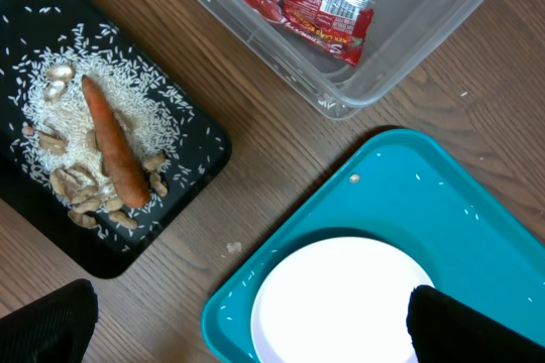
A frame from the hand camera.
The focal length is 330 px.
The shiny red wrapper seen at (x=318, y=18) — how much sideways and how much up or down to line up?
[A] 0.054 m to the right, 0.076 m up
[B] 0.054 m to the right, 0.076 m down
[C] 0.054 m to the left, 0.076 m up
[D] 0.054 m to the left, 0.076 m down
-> A
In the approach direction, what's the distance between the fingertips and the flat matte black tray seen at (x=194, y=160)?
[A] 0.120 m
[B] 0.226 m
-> B
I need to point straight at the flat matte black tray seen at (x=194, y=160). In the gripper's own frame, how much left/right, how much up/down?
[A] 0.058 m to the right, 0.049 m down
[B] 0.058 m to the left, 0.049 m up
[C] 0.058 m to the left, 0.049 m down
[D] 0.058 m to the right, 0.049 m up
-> C
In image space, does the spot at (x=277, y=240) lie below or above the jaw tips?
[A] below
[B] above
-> B
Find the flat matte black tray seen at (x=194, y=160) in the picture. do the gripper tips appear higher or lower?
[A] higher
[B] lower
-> B
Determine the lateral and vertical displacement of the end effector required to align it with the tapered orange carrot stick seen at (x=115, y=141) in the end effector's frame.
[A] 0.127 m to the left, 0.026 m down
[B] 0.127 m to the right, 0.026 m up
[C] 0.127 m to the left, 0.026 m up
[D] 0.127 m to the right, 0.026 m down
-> A
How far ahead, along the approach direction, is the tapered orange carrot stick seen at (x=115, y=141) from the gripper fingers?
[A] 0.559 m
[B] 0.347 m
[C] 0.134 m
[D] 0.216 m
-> D
